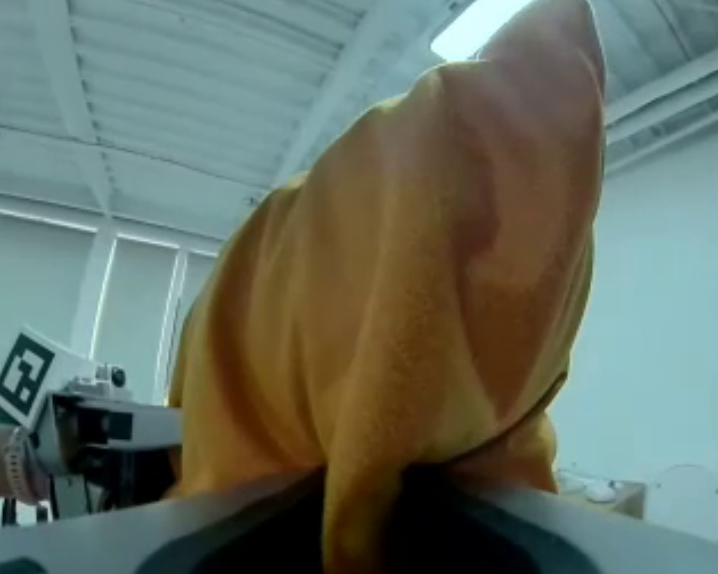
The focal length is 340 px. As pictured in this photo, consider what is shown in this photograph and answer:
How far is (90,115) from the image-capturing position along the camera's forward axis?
2191mm

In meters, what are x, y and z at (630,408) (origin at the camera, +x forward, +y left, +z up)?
(1.486, -1.467, -0.652)

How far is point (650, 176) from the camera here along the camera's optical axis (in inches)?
63.10

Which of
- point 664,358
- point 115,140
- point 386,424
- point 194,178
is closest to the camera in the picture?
point 386,424

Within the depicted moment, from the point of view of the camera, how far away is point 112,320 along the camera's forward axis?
3.554 metres

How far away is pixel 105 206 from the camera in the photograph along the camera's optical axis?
3338 mm

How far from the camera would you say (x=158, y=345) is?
373.5cm

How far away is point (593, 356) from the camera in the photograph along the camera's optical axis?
1754 mm

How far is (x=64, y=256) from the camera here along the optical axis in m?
3.396

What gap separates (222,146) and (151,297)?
7.161 ft

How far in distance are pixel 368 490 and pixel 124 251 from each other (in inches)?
184.81

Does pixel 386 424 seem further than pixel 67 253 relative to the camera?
No

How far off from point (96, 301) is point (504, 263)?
4593 millimetres

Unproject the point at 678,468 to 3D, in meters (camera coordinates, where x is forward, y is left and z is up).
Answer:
(1.034, -1.386, -0.781)

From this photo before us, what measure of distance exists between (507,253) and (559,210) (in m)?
0.018

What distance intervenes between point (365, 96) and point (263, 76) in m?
0.661

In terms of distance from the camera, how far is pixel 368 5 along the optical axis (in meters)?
1.460

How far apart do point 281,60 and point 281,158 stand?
3.331 feet

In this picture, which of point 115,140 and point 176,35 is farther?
point 115,140

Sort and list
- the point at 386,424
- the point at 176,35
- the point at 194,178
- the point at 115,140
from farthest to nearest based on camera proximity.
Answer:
1. the point at 194,178
2. the point at 115,140
3. the point at 176,35
4. the point at 386,424

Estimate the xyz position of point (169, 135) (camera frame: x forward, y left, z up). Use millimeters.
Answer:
(2510, 1538, 1237)

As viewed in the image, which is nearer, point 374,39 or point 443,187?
point 443,187

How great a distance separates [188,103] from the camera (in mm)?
2185
